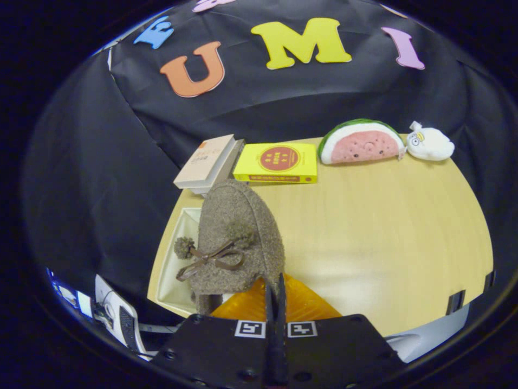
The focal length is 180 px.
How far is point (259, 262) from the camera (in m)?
0.124
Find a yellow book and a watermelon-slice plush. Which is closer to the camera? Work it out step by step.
Yellow book: at (278, 162), depth ~ 55.9 cm
Watermelon-slice plush: at (360, 141), depth ~ 48.3 cm
Compare the depths: 48.3 < 55.9
Closer to the camera: watermelon-slice plush
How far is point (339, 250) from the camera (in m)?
0.382
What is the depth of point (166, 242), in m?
0.492
